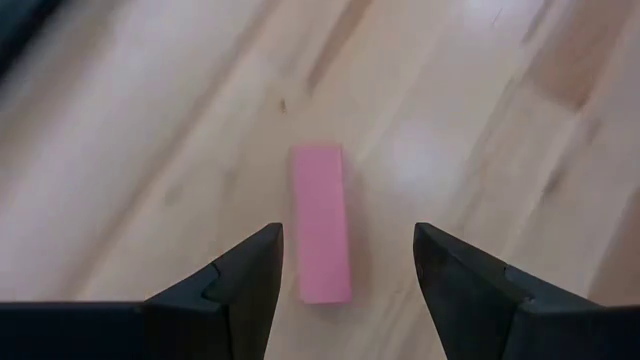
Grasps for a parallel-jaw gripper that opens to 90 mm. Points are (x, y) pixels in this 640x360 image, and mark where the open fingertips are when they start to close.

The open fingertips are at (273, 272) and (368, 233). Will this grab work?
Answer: Yes

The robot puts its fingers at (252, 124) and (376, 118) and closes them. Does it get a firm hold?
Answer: No

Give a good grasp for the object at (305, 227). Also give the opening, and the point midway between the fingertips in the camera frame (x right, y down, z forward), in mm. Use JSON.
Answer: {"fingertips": [[274, 224], [366, 219]], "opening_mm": 47, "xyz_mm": [-1, 20, 167]}

